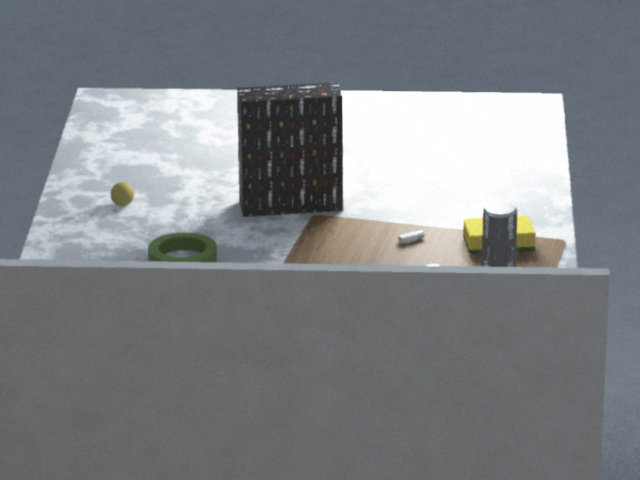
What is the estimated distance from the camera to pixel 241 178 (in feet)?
14.359

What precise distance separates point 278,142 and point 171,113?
49.4 cm

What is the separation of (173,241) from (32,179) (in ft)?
7.848

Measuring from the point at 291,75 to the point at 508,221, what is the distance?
10.451 feet

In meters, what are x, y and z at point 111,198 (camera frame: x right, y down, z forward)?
(-0.344, -0.068, 4.424)

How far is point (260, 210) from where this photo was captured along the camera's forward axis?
14.407 ft

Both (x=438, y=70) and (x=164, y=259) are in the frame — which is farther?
(x=438, y=70)

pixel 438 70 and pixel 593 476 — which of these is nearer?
pixel 593 476

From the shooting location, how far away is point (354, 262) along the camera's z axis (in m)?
4.234

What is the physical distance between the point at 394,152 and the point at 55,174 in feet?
1.916

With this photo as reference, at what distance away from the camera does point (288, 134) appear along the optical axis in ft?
14.239

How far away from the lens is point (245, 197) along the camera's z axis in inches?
172.35

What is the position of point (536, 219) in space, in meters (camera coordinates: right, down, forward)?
(0.353, -0.033, 4.378)

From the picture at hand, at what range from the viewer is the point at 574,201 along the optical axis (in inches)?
254.87

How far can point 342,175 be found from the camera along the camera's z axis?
4384 mm

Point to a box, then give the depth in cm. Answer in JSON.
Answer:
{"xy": [290, 149], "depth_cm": 435.2}

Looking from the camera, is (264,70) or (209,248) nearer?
(209,248)

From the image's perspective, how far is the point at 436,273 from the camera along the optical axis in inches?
141.29

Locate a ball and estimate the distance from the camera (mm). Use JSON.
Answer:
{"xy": [122, 194], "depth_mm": 4410}
